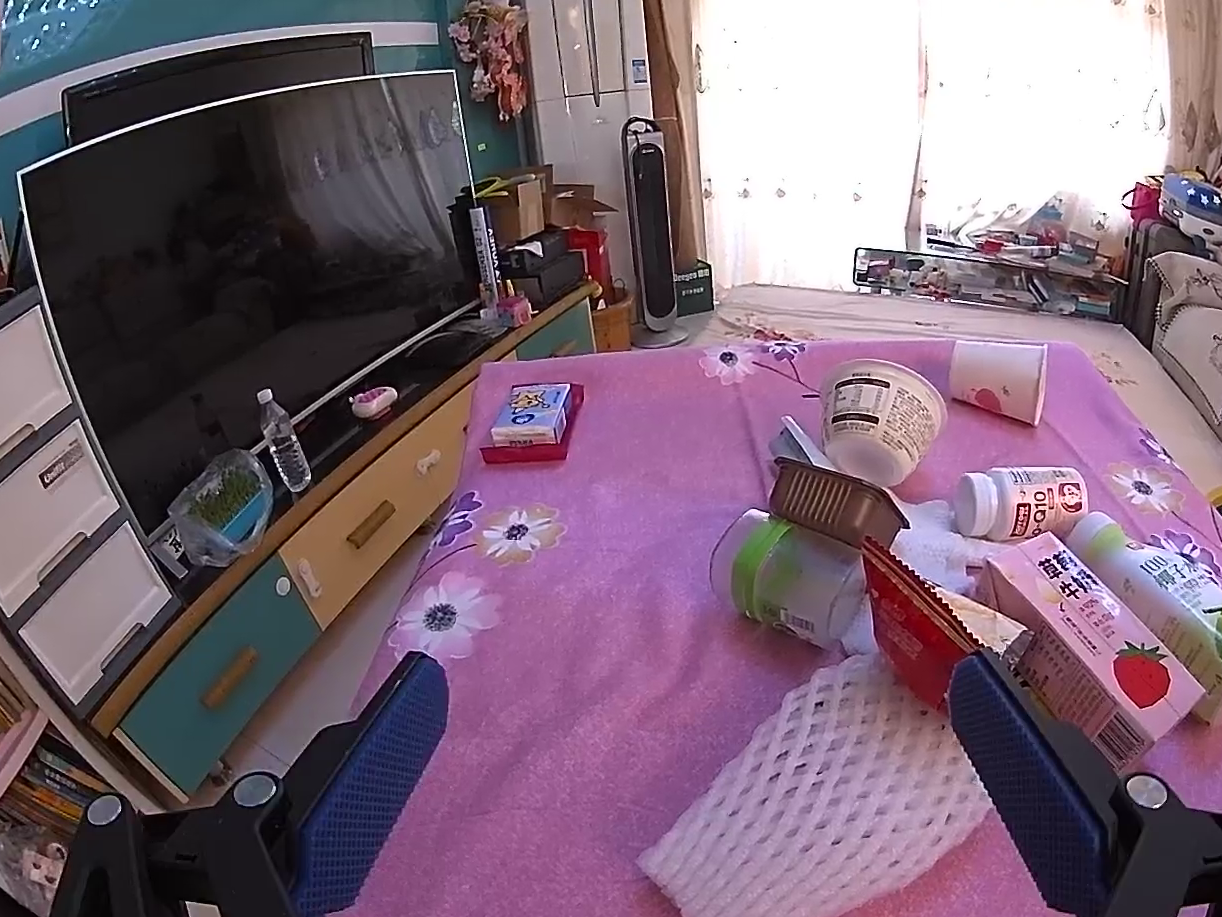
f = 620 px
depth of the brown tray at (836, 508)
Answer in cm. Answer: About 30.5 cm
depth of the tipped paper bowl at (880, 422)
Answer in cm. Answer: About 37.6 cm
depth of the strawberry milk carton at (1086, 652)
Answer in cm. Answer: About 21.7 cm
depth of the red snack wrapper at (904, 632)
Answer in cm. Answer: About 21.5 cm
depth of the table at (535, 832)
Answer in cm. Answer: About 23.1 cm
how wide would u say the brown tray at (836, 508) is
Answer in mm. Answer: About 33 mm
